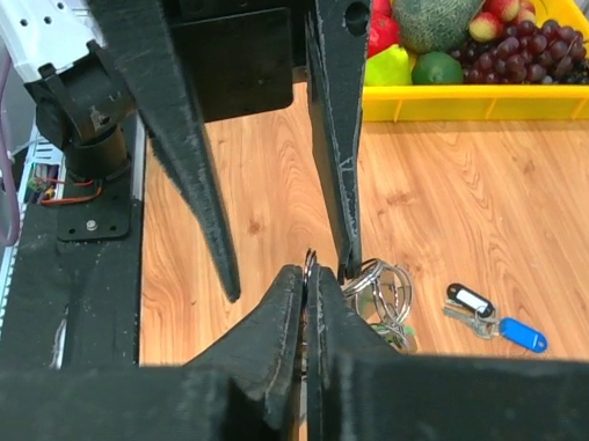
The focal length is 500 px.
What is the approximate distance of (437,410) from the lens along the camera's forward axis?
0.032 meters

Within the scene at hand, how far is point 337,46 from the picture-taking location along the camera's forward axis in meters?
0.144

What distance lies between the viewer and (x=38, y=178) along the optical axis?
0.548 m

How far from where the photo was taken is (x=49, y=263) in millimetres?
487

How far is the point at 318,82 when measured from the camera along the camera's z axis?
0.154m

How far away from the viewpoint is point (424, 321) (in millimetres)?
483

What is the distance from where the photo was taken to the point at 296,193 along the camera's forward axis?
563mm

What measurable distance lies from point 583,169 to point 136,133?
55.4 centimetres

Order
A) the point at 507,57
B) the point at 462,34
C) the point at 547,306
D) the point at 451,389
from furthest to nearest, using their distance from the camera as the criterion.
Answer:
the point at 462,34
the point at 507,57
the point at 547,306
the point at 451,389

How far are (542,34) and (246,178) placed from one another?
0.415 metres

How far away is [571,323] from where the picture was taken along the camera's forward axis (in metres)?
0.491

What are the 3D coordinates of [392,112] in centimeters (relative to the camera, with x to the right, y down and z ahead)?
(12.3, -13.5, 62.1)

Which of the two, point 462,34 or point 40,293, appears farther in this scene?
point 462,34

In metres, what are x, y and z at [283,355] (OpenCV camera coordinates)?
(-0.002, 0.022, 0.082)

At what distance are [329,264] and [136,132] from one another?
280 millimetres

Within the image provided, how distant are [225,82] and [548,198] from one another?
1.703 ft

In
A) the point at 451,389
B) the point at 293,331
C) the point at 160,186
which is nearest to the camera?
the point at 451,389

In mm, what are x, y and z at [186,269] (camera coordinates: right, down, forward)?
(-108, 49, 499)

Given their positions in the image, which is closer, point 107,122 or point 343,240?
point 343,240

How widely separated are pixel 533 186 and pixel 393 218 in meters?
0.188

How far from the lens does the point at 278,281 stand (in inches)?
5.05

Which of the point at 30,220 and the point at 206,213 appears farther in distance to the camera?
the point at 30,220

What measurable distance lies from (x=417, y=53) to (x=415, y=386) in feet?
2.364
